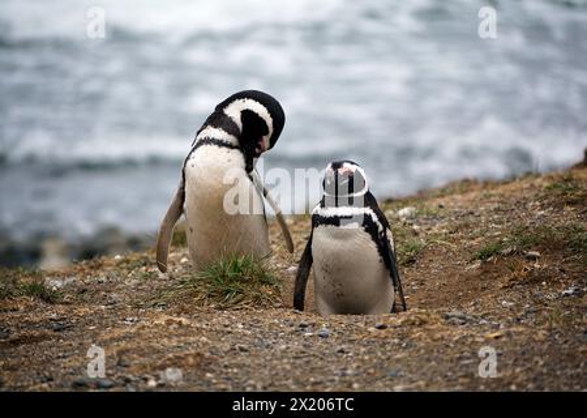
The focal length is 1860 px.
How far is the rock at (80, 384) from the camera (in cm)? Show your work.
Edges: (71, 384), (93, 384)
True size ≈ 9.5 cm
Apparent size = 93 - 71 = 22 px
Distance from the camera = focal length · true size / apparent size = 1860 · 9.5 / 22 = 803.2 cm
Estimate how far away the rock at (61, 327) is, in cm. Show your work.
Edges: (52, 327), (70, 327)
True size ≈ 10.5 cm
Apparent size = 70 - 52 = 18 px
Distance from the camera = focal length · true size / apparent size = 1860 · 10.5 / 18 = 1085.0 cm
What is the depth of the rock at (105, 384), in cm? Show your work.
Edges: (94, 384), (114, 384)
True size ≈ 8.7 cm
Apparent size = 114 - 94 = 20 px
Distance from the camera = focal length · true size / apparent size = 1860 · 8.7 / 20 = 809.1 cm
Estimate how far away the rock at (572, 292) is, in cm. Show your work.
Edges: (560, 292), (585, 290)
True size ≈ 14.0 cm
Apparent size = √((585 - 560)² + (292 - 290)²) = 25 px
Distance from the camera = focal length · true size / apparent size = 1860 · 14.0 / 25 = 1041.6 cm
